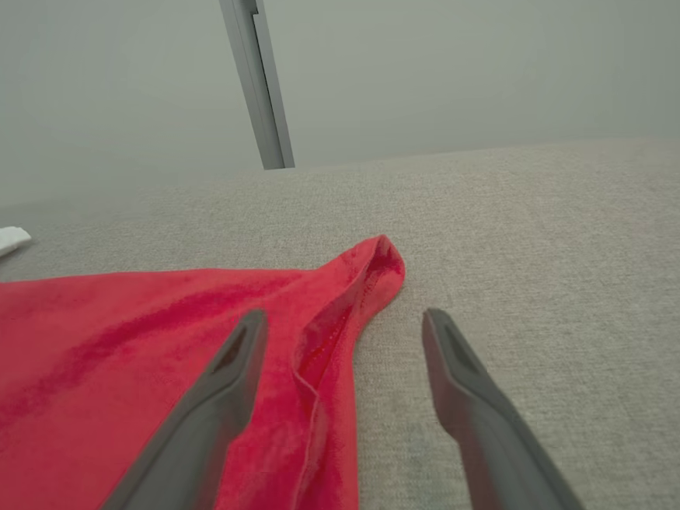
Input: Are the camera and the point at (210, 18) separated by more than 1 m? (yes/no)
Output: No
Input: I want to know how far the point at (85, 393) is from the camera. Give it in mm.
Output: Around 152 mm
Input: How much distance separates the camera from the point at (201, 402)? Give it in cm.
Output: Around 7.4 cm
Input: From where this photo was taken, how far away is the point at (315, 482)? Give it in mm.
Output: Around 116 mm
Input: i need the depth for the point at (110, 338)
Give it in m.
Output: Around 0.171 m
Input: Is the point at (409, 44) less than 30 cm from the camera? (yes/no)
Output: No
